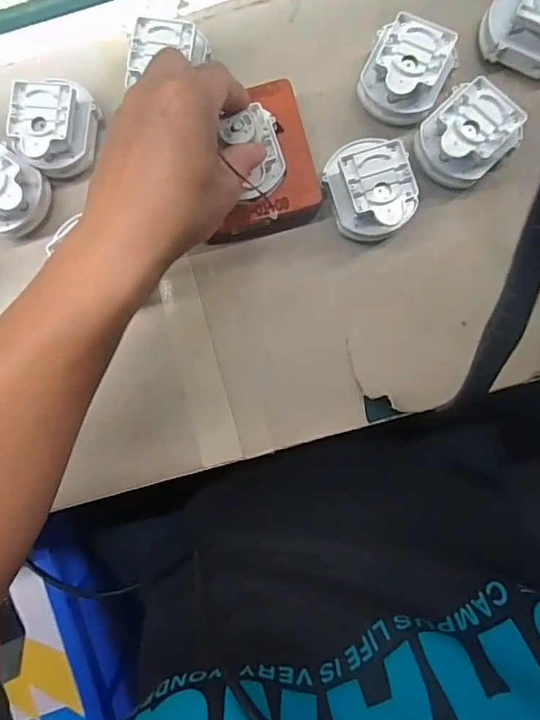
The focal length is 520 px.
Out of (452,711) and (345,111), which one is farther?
(345,111)

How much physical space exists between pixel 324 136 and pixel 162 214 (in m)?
0.211

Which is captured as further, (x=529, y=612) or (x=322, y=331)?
(x=322, y=331)

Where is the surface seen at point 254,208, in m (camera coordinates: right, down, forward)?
(-0.012, -0.112, 0.371)

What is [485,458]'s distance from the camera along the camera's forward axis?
49.1 cm

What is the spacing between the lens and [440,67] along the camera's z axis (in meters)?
0.351

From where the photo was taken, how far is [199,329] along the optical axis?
39.3cm

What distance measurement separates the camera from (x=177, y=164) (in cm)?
24.6

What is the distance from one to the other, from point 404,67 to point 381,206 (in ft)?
0.334

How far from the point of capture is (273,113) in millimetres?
364

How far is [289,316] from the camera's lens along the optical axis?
393 mm

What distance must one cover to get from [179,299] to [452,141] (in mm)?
224

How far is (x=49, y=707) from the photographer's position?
0.679 metres

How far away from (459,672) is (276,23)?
0.432m

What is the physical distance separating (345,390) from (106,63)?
326 millimetres

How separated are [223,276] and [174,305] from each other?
0.146 ft

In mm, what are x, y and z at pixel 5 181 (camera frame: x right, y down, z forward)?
(-188, -127, 345)

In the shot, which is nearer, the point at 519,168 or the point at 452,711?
the point at 452,711

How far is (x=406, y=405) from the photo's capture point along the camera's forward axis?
391 mm

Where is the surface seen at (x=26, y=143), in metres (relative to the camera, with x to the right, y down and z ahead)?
(-0.173, -0.154, 0.345)

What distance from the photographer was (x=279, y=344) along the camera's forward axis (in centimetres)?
39.2
